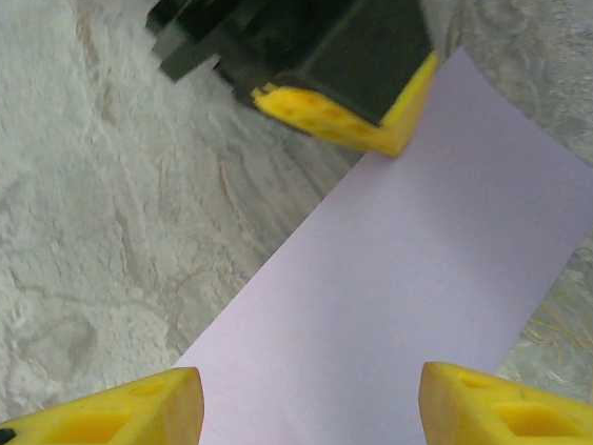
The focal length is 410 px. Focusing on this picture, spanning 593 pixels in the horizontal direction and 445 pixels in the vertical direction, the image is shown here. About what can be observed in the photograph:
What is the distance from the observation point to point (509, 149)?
201 mm

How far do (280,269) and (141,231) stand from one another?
0.263 ft

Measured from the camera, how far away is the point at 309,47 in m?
0.118

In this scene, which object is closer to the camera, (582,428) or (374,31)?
(582,428)

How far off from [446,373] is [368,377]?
0.090 metres

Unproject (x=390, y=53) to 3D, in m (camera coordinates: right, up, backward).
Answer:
(0.030, 0.054, -0.131)

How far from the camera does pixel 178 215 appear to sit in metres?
0.214

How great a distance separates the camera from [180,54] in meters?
0.139

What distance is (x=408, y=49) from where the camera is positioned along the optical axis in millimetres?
135

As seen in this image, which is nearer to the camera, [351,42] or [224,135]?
[351,42]

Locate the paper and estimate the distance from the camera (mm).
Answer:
(411, 304), 175 mm

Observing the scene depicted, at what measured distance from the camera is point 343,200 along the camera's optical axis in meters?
0.190

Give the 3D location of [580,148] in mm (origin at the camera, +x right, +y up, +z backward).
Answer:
(139, 36, -197)

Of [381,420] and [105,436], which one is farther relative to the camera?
[381,420]

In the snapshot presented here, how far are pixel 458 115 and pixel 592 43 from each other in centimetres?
9.0

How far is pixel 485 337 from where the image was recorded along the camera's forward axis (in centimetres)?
16.8

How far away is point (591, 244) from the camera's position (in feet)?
0.583
